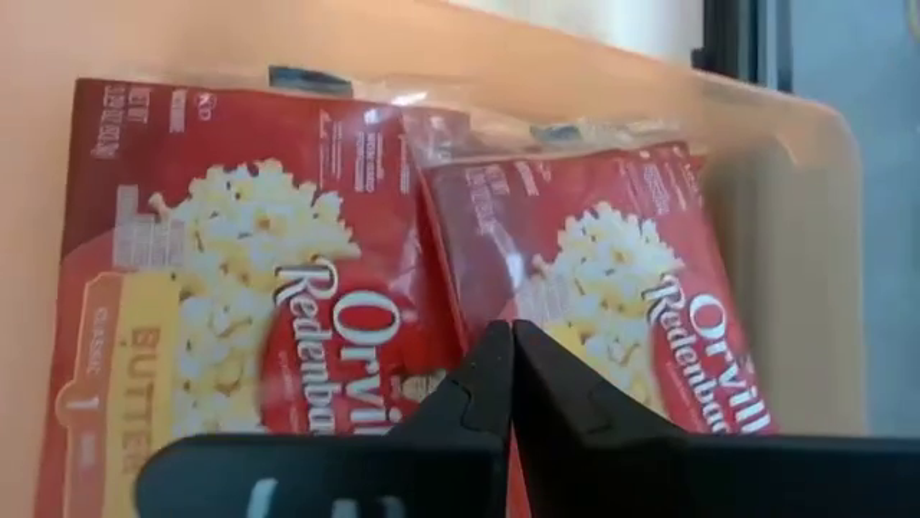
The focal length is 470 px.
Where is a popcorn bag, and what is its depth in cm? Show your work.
Location: (253, 321)
Opposite edges: (59, 296), (450, 328)
Span in pixels = √((450 − 59)² + (328 − 296)²) = 392 px
Real span ≈ 9.1 cm
Depth = focal length × real span ÷ span in pixels = 470 × 9.1 ÷ 392 = 10.9 cm
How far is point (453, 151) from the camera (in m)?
0.13
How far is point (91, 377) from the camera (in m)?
0.10
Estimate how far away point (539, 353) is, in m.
0.09
